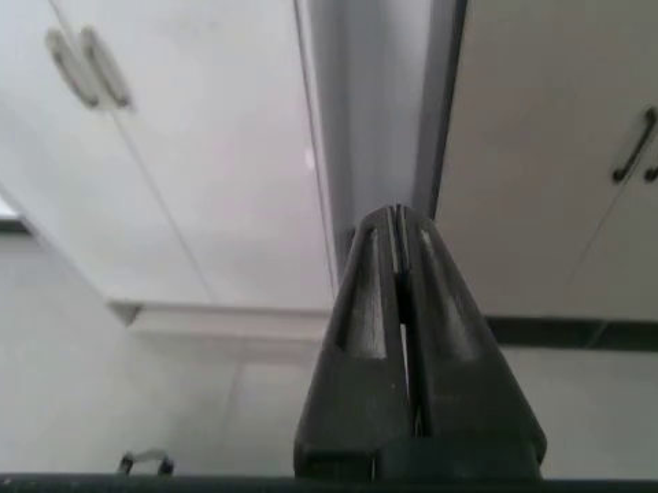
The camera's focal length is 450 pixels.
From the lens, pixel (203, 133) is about 0.720 m away.
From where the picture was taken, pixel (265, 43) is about 0.574 m away.
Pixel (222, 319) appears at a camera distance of 1.134 m.
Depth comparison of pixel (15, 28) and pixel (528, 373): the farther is pixel (528, 373).
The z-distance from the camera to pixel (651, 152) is 0.669 m.
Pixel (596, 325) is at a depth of 1.114 m.
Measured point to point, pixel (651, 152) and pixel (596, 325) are 0.598 m apart.
